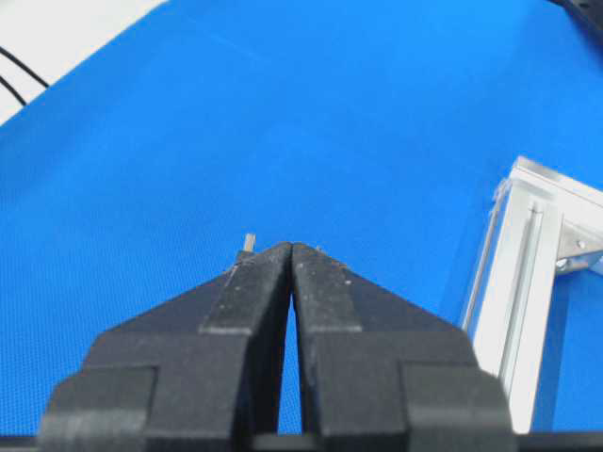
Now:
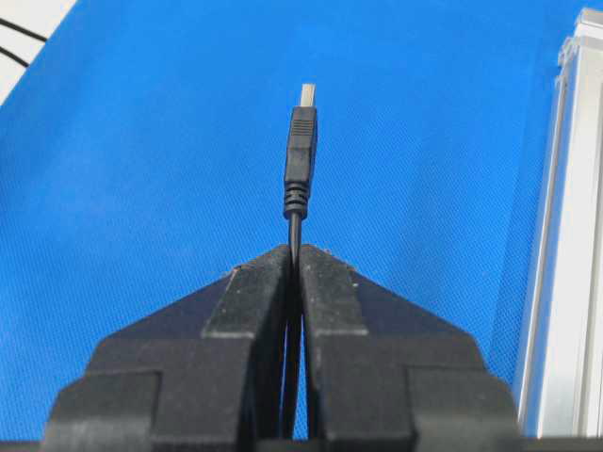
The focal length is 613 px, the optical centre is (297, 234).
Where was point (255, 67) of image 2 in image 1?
[234, 147]
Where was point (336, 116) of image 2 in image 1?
[298, 203]
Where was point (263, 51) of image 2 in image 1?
[244, 136]
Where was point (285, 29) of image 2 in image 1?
[266, 123]
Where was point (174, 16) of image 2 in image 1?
[171, 91]
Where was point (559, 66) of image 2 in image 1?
[493, 201]
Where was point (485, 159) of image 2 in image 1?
[421, 265]
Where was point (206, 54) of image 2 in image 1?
[193, 127]
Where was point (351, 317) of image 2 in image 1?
on the gripper
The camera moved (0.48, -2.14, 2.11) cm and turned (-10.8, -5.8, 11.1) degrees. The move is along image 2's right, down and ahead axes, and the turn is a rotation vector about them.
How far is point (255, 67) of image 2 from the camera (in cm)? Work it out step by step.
In image 1: (234, 147)
Lens distortion: small
Corrected for the turn = (234, 147) rotated by (10.8, 5.8, -11.1) degrees = (267, 35)
Parallax in y = 35 − 67 = -32 px
Pixels from centre = 35 − 234 = -199 px
Depth = (focal length × move down − pixels from centre × move ahead) ÷ parallax = (613 × (-2.14) − (-199) × 2.11) ÷ (-32) = (-1311.82 − (-419.89)) ÷ (-32) = -891.93 ÷ (-32) = 27.9 cm
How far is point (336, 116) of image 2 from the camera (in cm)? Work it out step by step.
In image 1: (298, 203)
Lens distortion: small
Corrected for the turn = (298, 203) rotated by (10.8, 5.8, -11.1) degrees = (343, 79)
Parallax in y = 79 − 116 = -37 px
Pixels from centre = 79 − 234 = -155 px
Depth = (focal length × move down − pixels from centre × move ahead) ÷ parallax = (613 × (-2.14) − (-155) × 2.11) ÷ (-37) = (-1311.82 − (-327.05)) ÷ (-37) = -984.77 ÷ (-37) = 26.6 cm
